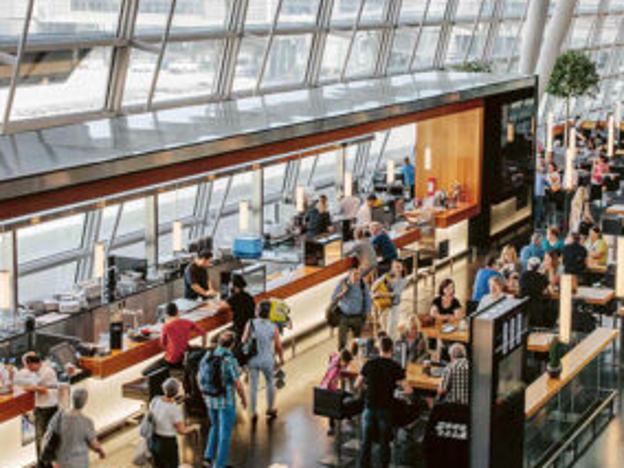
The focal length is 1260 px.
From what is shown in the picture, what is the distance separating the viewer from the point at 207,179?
1238cm

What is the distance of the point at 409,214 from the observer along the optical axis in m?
19.1

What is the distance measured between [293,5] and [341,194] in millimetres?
2994

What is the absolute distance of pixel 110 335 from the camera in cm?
1261

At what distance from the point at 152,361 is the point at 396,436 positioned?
2.66m

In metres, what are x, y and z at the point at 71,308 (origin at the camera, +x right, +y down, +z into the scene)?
(-2.41, 0.75, 12.62)

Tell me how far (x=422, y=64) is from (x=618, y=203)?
4.48 metres

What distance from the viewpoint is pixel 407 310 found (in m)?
17.3

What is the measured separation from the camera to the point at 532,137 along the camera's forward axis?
71.2 feet

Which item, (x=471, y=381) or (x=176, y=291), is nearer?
(x=471, y=381)

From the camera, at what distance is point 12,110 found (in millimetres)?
14348

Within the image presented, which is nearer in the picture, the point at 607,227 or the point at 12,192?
the point at 12,192

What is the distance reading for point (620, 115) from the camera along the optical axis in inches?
1342

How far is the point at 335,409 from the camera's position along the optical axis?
39.2 feet

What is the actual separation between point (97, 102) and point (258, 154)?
3.94m

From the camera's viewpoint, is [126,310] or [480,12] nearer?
[126,310]

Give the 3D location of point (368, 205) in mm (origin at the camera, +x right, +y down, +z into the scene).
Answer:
(840, -430, 18806)

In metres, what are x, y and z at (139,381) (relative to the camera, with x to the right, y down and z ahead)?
(-1.70, 1.45, 12.44)

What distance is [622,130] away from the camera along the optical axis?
3208cm

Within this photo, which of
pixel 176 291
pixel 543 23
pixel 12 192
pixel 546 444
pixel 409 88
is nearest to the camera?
pixel 12 192

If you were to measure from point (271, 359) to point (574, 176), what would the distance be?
11.2 m

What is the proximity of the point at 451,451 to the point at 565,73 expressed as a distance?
1779cm

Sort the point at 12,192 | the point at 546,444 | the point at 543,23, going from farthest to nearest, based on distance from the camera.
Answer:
the point at 543,23, the point at 546,444, the point at 12,192
